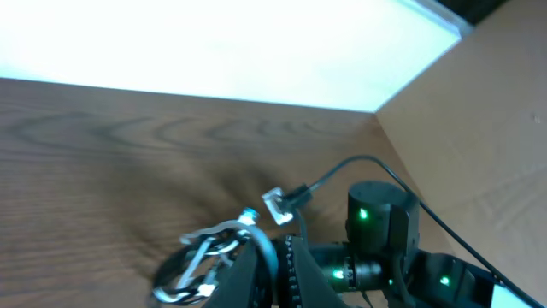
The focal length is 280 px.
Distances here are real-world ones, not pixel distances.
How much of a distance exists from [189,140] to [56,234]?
264 millimetres

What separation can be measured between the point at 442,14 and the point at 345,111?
377mm

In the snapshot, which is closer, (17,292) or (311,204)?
(17,292)

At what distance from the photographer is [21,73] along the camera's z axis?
1.452 feet

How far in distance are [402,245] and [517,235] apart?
706mm

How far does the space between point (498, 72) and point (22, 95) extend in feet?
3.517

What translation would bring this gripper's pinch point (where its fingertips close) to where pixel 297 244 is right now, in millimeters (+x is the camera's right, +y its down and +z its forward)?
(8, -6, -10)

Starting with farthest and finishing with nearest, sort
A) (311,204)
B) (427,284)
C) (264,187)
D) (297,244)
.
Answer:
(311,204) > (264,187) > (427,284) > (297,244)

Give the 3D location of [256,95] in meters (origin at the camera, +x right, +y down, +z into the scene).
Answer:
(-0.048, -0.151, 0.715)

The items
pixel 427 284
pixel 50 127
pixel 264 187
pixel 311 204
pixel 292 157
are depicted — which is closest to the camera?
pixel 427 284

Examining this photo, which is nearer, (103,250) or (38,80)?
(103,250)

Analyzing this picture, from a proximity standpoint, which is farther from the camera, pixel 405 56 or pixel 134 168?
pixel 405 56

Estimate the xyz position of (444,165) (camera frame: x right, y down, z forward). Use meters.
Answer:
(0.532, 0.036, 0.872)

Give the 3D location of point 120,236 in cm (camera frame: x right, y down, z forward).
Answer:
(-23.1, 12.2, 40.9)

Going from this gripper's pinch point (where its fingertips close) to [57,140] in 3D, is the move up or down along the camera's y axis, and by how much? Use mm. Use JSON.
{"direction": "up", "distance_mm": 55}

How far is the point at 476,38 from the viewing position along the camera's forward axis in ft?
2.593

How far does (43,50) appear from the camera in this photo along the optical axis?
42.3 cm

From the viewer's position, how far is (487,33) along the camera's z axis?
2.525ft

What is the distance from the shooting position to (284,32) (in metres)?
0.562

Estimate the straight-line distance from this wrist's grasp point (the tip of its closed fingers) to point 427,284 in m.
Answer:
0.256

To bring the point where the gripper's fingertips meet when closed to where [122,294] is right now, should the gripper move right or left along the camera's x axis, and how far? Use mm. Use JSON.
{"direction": "left", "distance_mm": 208}

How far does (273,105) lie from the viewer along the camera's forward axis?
765 mm

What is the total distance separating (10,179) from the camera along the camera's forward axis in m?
0.377

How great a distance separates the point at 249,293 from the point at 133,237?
42.6cm

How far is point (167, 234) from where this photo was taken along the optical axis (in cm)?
44.7

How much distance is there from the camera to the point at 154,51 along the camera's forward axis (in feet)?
1.625

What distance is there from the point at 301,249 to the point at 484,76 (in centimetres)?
94.4
